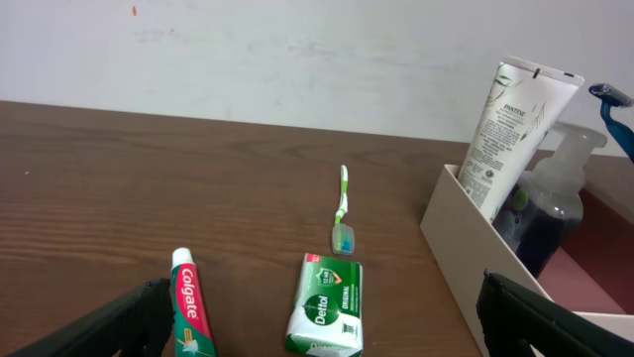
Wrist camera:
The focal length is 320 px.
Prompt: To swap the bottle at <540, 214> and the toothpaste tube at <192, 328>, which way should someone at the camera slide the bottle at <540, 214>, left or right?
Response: Left

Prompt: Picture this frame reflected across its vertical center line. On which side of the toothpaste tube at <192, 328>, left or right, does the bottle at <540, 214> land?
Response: Left

